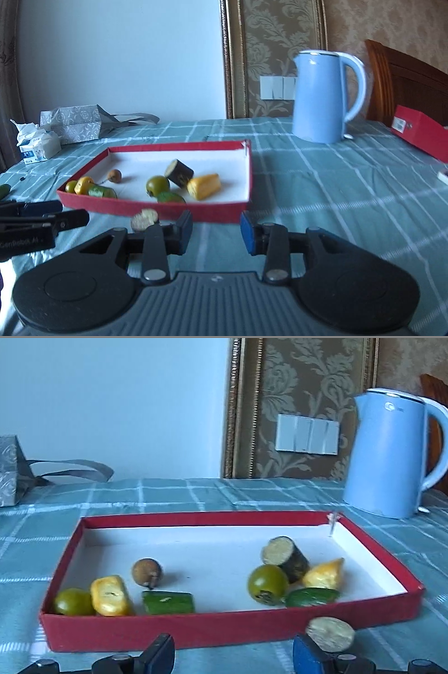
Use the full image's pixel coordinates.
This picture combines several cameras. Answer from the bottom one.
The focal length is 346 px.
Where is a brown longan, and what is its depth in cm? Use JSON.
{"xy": [147, 572], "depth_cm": 28.7}
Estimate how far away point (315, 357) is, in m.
0.72
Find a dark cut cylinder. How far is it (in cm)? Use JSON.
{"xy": [285, 558], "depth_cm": 30.2}
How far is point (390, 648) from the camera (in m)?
0.25
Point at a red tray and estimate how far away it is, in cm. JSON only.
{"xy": [229, 627], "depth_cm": 23.2}
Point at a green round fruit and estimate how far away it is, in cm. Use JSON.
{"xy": [266, 584], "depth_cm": 28.0}
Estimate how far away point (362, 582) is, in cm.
34.2
